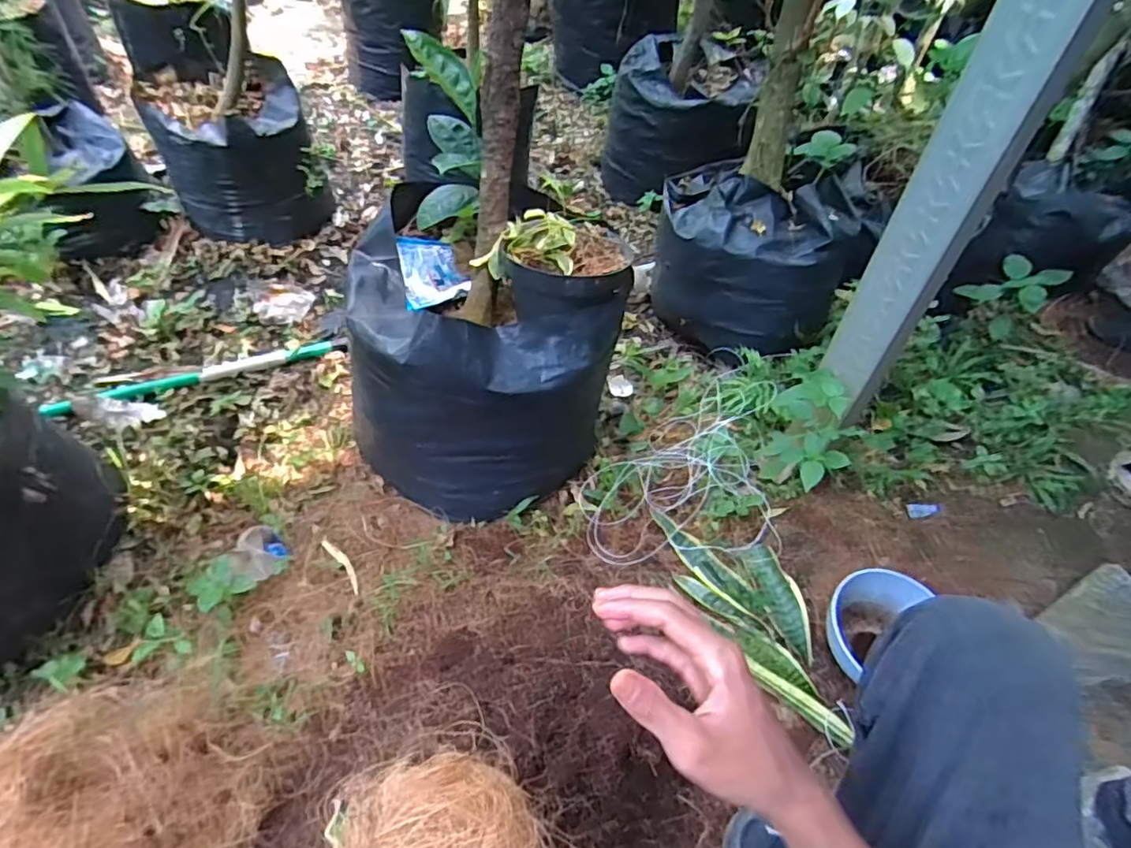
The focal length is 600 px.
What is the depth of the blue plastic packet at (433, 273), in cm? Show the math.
Edges: (402, 278), (470, 279)
True span ~ 8.7 cm
Span in the image = sqrt((470 - 402)**2 + (279 - 278)**2) = 68 px
Distance from the camera = focal length * true span / span in the image = 600 * 8.7 / 68 = 76.8 cm
